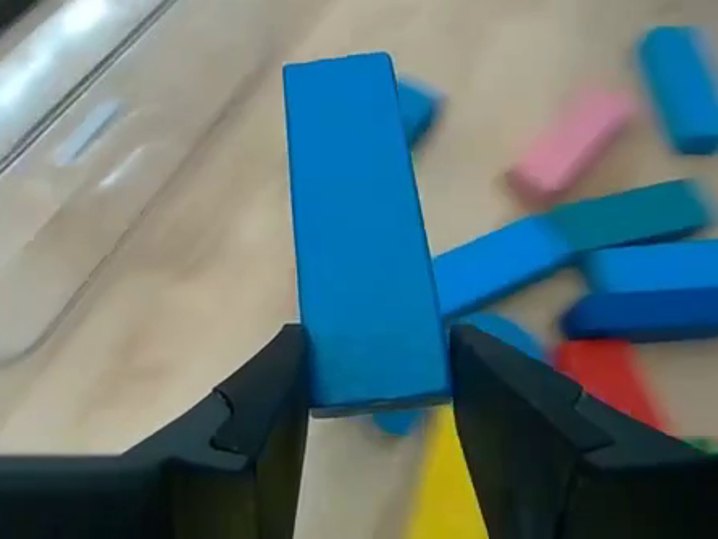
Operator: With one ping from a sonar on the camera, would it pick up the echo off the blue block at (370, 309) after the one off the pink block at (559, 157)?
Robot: no
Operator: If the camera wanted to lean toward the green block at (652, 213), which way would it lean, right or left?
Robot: right
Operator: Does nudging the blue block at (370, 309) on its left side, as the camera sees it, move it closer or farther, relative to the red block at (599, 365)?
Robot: closer
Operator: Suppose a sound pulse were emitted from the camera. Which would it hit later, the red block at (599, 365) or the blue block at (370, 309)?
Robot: the red block
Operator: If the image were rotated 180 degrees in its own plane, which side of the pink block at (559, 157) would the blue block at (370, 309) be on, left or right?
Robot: right
